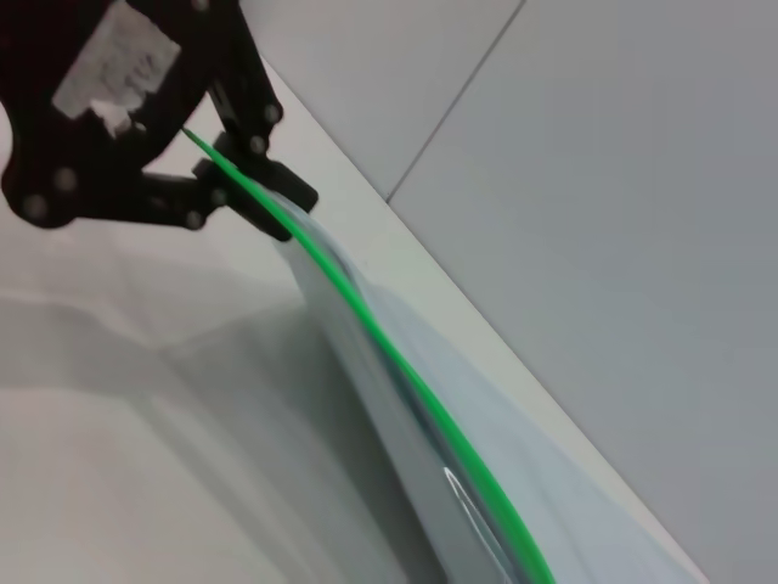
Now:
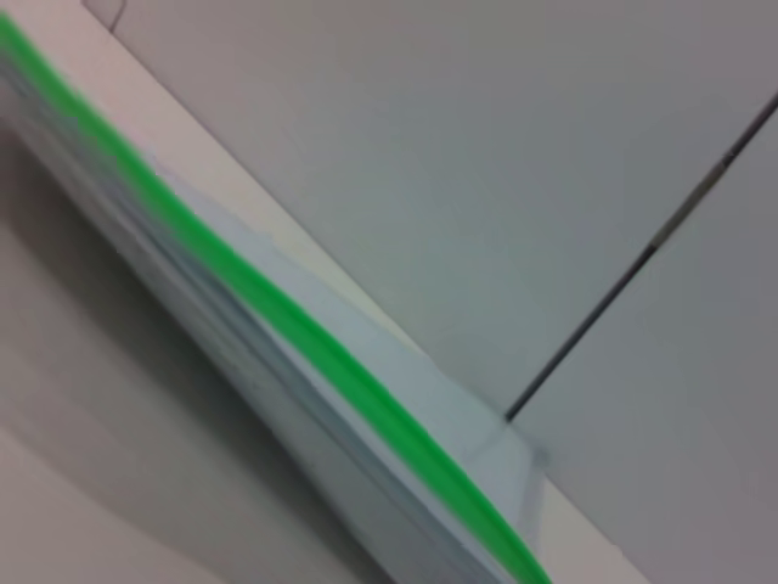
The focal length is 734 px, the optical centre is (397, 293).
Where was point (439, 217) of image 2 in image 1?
[742, 444]
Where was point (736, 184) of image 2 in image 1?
out of view
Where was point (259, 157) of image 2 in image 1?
[532, 346]
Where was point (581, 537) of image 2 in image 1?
out of view
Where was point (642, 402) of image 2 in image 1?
out of view
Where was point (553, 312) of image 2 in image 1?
out of view
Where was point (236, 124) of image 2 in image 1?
[511, 311]
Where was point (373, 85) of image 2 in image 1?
[669, 295]
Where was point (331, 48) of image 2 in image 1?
[623, 252]
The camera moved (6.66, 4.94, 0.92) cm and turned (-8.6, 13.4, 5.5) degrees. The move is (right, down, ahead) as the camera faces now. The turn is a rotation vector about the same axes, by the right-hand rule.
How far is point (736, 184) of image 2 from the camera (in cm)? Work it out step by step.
In image 1: out of view, so can't triangulate
Depth ≈ 34.0 cm
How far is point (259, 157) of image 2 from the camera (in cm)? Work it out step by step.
In image 1: (532, 346)
Lens distortion: small
Corrected for the turn = (532, 346) rotated by (8.6, -13.4, -5.5) degrees = (358, 231)
Parallax in x = 358 − 259 = 99 px
Pixels from centre = 358 − 397 = -39 px
Depth = (focal length × move right − pixels from centre × move ahead) / parallax = (734 × 6.66 − (-39) × 0.92) / 99 = (4888.44 − (-35.88)) / 99 = 4924.32 / 99 = 49.7 cm
